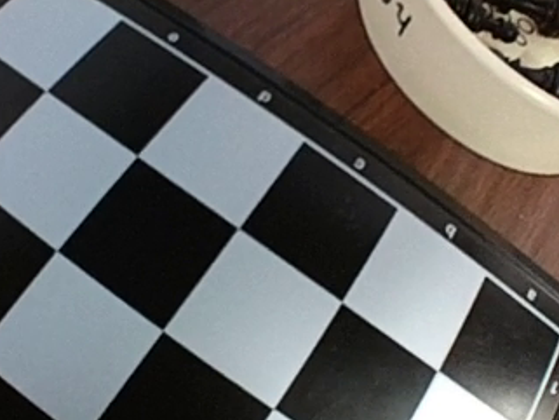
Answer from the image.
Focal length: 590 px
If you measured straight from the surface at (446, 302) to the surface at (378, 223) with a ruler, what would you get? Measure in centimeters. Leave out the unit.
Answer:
2.8
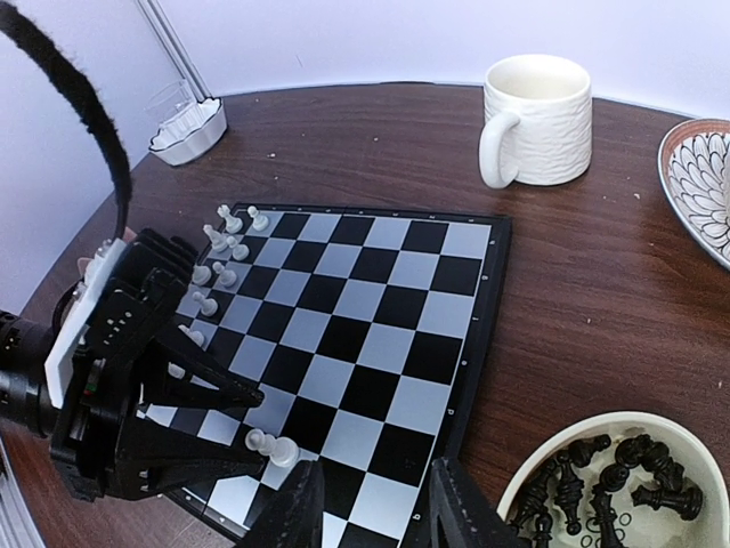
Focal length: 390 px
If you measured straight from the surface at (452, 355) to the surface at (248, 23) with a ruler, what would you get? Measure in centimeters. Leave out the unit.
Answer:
63.5
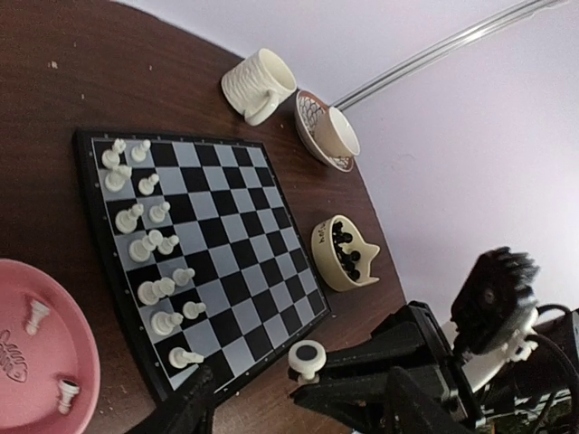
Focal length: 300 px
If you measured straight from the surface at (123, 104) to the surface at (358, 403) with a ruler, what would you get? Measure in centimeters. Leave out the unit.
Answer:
36.3
